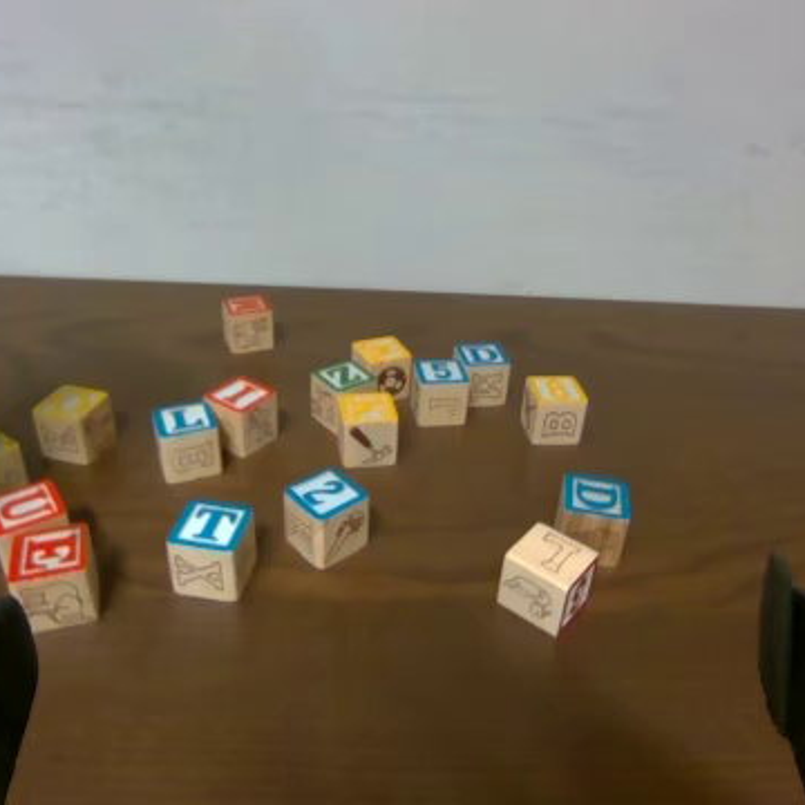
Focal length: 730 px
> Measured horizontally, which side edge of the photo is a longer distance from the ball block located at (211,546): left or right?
right
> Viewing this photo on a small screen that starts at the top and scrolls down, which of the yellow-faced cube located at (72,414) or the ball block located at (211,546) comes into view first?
the yellow-faced cube
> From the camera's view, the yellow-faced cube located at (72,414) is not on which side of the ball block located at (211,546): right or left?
right
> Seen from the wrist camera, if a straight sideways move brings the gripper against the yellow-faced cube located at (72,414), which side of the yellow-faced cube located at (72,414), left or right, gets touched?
right
